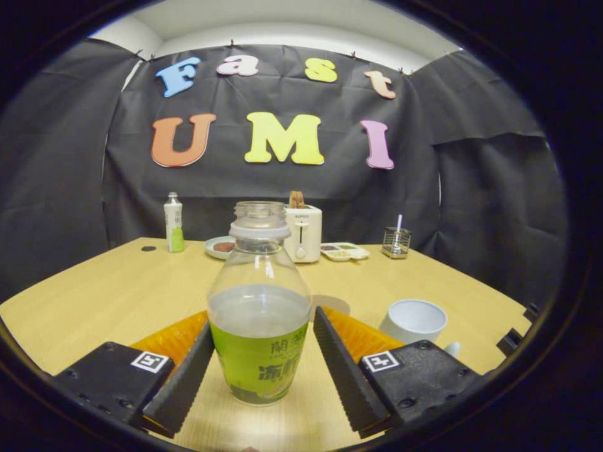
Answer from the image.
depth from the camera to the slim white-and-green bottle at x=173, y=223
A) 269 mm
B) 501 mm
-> B) 501 mm
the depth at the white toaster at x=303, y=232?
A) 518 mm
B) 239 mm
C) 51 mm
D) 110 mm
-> A) 518 mm
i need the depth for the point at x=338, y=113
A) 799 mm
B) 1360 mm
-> A) 799 mm
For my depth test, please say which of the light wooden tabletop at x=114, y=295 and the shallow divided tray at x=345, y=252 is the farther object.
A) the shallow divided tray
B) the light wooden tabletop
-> A) the shallow divided tray
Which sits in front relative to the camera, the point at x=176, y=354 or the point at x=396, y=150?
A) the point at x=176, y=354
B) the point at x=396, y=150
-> A) the point at x=176, y=354
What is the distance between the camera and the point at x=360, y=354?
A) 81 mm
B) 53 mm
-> A) 81 mm
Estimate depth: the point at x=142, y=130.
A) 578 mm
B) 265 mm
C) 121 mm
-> A) 578 mm
